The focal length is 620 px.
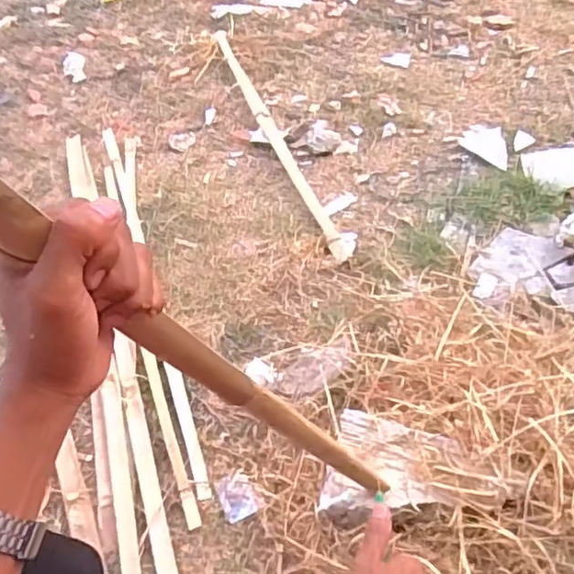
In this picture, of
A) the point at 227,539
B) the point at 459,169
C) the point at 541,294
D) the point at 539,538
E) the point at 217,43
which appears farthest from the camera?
the point at 217,43

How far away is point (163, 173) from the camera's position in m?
1.23

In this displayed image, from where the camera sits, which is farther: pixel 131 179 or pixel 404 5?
pixel 404 5

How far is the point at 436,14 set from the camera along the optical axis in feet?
4.97

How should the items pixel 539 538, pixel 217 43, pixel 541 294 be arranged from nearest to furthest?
pixel 539 538, pixel 541 294, pixel 217 43

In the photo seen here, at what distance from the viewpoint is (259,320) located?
0.97m

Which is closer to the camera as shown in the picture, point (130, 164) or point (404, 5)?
point (130, 164)

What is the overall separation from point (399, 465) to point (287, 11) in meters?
1.24

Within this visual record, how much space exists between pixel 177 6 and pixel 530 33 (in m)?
0.90

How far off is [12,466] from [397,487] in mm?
511

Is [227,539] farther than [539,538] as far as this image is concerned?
Yes

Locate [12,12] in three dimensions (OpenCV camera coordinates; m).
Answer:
(-0.743, -0.743, 1.664)

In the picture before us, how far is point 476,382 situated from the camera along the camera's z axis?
0.78 m

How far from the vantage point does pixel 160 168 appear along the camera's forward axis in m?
1.24

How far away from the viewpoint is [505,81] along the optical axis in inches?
51.88

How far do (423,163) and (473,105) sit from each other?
205 mm

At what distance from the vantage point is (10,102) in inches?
56.84

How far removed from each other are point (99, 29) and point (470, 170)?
104.9 cm

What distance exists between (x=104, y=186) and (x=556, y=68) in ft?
3.23

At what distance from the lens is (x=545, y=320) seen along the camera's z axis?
0.89 metres

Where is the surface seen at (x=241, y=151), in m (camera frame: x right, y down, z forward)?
(-0.092, -0.277, 1.267)

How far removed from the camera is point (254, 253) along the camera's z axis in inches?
41.85

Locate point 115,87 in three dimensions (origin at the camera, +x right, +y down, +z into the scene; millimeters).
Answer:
(-401, -466, 1439)
